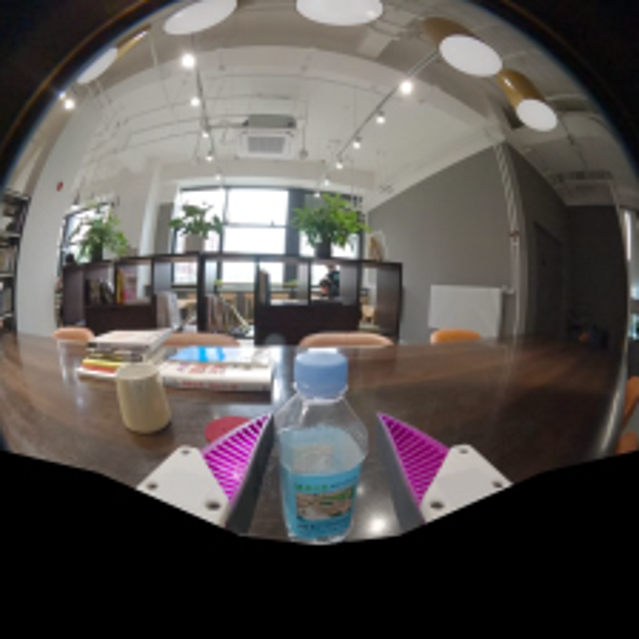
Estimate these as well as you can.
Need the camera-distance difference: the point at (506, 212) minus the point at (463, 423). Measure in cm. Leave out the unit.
185
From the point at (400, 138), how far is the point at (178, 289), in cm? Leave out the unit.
595
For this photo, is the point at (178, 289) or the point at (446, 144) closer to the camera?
point at (446, 144)
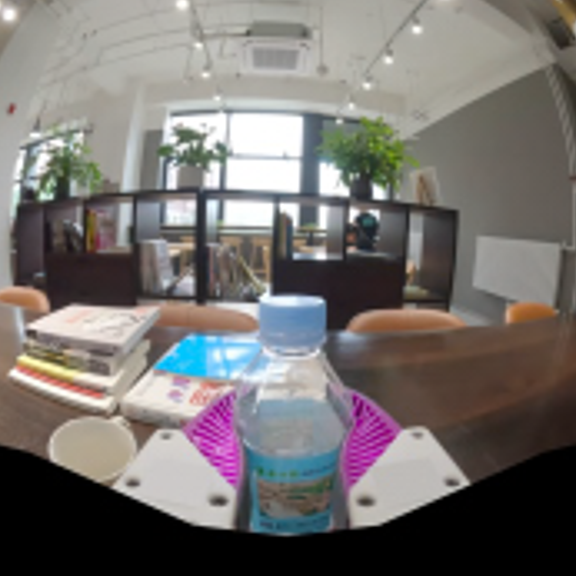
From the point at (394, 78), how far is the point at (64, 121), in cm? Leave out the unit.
730
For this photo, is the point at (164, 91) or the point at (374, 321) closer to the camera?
point at (374, 321)
